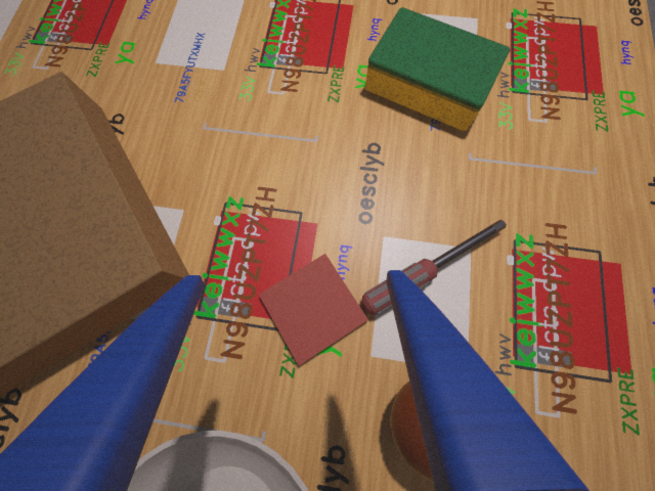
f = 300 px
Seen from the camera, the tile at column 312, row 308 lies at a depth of 221 mm.
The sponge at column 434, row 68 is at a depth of 239 mm.
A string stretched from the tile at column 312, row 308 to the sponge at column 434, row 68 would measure 213 mm.
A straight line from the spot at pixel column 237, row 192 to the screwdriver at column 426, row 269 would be 164 mm long.
